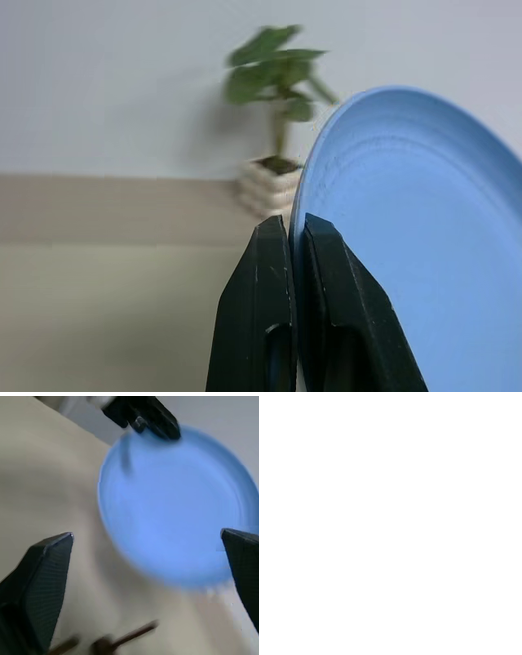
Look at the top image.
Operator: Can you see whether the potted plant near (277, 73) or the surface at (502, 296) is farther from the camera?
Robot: potted plant near (277, 73)
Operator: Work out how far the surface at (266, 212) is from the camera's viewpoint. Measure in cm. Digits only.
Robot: 49.9
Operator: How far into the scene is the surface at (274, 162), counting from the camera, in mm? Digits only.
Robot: 512
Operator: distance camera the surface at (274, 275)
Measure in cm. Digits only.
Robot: 6.9
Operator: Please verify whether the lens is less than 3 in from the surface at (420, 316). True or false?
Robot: false
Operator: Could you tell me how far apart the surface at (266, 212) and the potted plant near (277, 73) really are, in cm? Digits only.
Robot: 19.9
